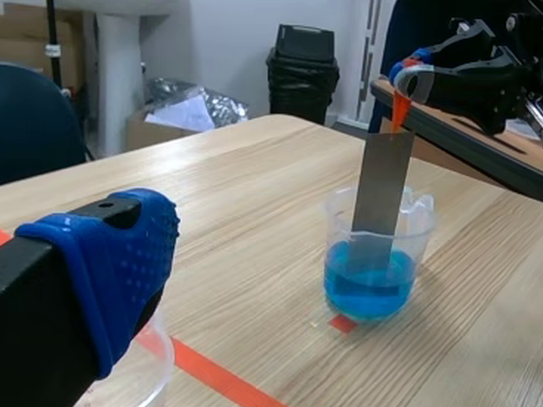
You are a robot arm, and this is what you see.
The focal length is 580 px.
depth order point (292, 351) vs point (296, 2) - farther ... Point (296, 2)
straight-line distance point (292, 351) to point (0, 145) ... 21 inches
closer to camera (point (0, 145) vs point (415, 392)) ... Point (415, 392)
viewer distance to point (423, 68) ... 16 inches
camera range to point (500, 311) ... 20 inches
